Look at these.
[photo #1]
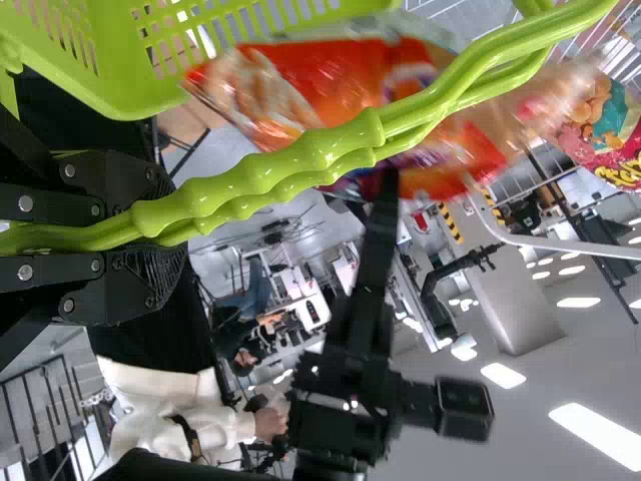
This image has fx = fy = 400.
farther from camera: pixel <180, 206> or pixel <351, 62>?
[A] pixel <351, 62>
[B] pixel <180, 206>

A

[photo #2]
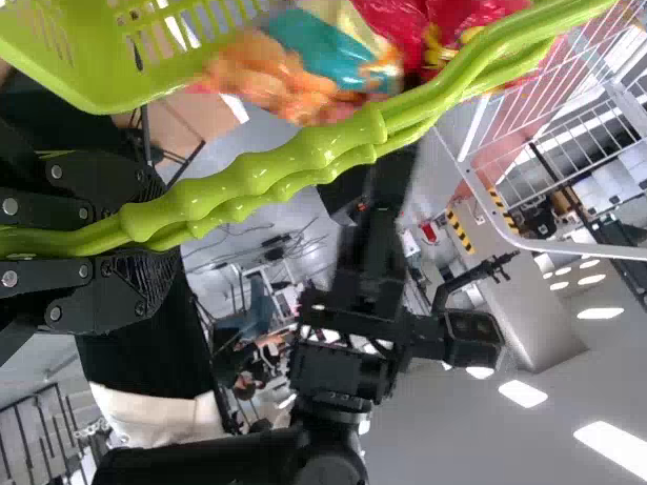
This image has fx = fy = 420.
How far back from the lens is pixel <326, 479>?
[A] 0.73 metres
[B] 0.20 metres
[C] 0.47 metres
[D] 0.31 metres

D

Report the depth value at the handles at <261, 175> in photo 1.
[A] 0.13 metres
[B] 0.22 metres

A

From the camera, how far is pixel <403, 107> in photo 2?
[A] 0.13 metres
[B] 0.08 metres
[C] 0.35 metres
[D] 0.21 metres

A

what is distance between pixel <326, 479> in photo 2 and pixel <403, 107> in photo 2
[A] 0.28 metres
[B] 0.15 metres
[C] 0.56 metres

A

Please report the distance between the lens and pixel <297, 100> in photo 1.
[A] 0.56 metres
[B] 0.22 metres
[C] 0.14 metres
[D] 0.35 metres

B

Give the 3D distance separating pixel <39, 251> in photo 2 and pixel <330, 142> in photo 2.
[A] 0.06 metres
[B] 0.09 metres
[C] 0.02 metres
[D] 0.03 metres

B

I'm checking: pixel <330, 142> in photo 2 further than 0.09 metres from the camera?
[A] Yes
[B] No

A

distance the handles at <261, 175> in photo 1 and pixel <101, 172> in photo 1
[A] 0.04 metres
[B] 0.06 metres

B

